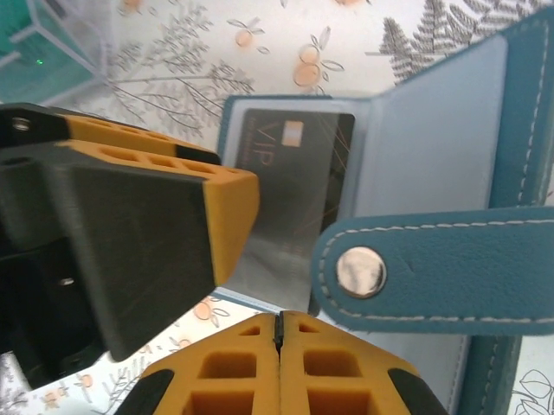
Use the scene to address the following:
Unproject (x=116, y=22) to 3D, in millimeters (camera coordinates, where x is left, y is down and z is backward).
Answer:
(103, -117, -215)

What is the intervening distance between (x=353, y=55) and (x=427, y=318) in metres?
0.129

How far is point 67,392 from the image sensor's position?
0.230 meters

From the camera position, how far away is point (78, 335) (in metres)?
0.094

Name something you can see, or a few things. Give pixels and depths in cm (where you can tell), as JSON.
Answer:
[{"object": "snap strap", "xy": [433, 268], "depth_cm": 6.0}, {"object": "card", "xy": [299, 181], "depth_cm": 14.8}, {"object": "holder", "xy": [433, 147]}]

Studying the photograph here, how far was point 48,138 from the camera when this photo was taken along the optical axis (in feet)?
0.401

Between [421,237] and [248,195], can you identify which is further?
[248,195]

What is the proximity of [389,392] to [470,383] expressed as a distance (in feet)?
0.113

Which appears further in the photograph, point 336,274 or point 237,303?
point 237,303

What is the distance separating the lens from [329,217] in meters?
0.142

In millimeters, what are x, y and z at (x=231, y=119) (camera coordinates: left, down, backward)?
(23, -43, -170)

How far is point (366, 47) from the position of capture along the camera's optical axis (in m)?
0.151

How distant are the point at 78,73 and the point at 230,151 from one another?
0.387 ft

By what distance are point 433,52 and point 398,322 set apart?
0.123m

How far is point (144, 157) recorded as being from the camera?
98mm

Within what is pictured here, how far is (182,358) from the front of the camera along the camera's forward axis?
0.067m

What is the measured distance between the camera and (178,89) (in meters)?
0.194
